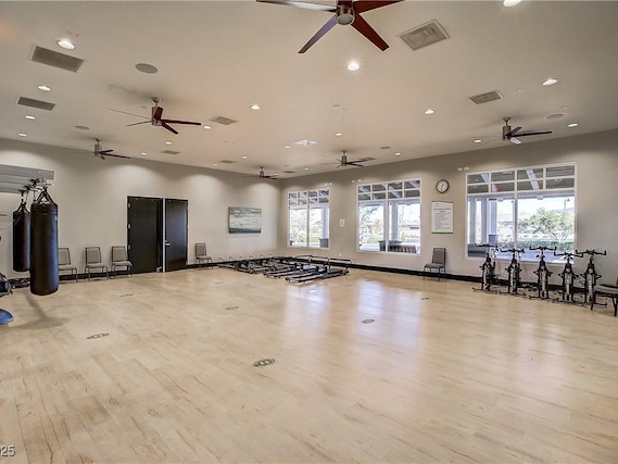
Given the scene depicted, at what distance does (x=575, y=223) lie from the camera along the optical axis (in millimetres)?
7800

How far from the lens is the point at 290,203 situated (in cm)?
1455

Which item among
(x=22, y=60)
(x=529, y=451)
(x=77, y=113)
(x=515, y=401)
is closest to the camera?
(x=529, y=451)

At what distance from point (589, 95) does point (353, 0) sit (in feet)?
15.5

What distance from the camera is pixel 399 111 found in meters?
6.07

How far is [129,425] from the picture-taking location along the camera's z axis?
7.89ft

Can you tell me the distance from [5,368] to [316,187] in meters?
11.2

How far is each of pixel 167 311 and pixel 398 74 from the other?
5.32 metres

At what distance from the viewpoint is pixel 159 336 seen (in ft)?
14.4

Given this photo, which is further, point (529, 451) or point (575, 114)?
point (575, 114)

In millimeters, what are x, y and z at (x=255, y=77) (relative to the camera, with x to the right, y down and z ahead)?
(-770, -2219, 4692)

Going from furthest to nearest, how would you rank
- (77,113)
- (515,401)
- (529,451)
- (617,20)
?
(77,113) > (617,20) > (515,401) > (529,451)

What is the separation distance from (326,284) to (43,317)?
594cm

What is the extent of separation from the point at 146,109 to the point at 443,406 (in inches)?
249

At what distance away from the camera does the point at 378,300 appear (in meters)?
6.81

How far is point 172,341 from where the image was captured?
419 centimetres

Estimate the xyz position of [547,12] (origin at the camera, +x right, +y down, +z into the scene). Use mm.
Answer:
(2346, -2159, 3284)

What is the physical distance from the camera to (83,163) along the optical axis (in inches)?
357

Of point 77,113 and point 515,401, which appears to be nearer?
point 515,401

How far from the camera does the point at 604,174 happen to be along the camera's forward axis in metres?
7.43

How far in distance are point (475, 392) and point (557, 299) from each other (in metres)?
5.44

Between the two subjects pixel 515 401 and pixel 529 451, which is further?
pixel 515 401

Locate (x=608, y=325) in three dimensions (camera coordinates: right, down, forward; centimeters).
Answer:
(464, 145, 520)
